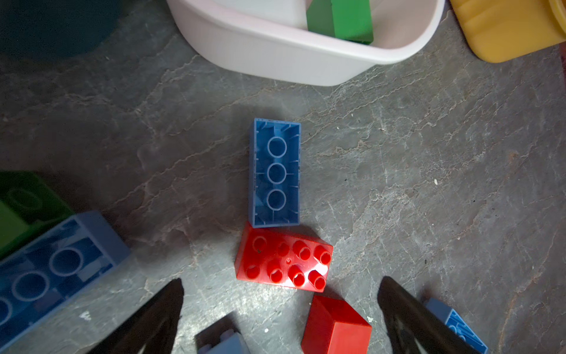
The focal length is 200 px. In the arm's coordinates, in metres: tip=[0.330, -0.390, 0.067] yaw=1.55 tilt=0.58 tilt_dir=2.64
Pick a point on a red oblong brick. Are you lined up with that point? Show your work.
Red oblong brick: at (283, 263)
Where the gripper would land: (262, 262)
Gap right in the image ≈ 0.014 m
Gap up in the image ≈ -0.003 m
Image right, in the arm's axes = (cos(yaw), sin(yaw)) = (cos(1.55), sin(1.55)) = (0.021, 1.000)
Image up, in the arm's axes = (-sin(yaw), cos(yaw)) = (-1.000, 0.021)
Move = gap right · image right + gap up · image up = 0.014 · (0.021, 1.000) + (-0.003) · (-1.000, 0.021) = (0.003, 0.014) m
New position = tip + move = (0.330, -0.390) + (0.003, 0.014) = (0.333, -0.376) m
Length of the move = √(0.003² + 0.014²) = 0.014 m
Lined up (within 0.02 m)? 0.014 < 0.02, so yes
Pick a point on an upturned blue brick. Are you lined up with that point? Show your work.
Upturned blue brick: at (274, 173)
Where the gripper would land: (262, 262)
Gap right in the image ≈ 0.008 m
Gap up in the image ≈ 0.053 m
Image right, in the arm's axes = (cos(yaw), sin(yaw)) = (cos(1.55), sin(1.55)) = (0.021, 1.000)
Image up, in the arm's axes = (-sin(yaw), cos(yaw)) = (-1.000, 0.021)
Move = gap right · image right + gap up · image up = 0.008 · (0.021, 1.000) + 0.053 · (-1.000, 0.021) = (-0.053, 0.009) m
New position = tip + move = (0.330, -0.390) + (-0.053, 0.009) = (0.277, -0.381) m
Length of the move = √((-0.053)² + 0.009²) = 0.054 m
Lined up (within 0.02 m)? 0.054 ≥ 0.02, so no
